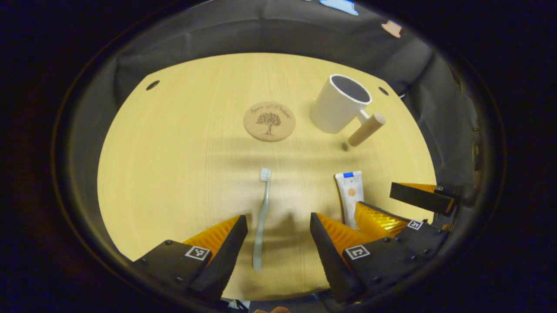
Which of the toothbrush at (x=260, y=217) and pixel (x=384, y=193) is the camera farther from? Pixel (x=384, y=193).
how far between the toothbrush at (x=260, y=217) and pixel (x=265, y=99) 22.9 cm.
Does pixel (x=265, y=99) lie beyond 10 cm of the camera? Yes.
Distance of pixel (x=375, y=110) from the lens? 29.9 cm.
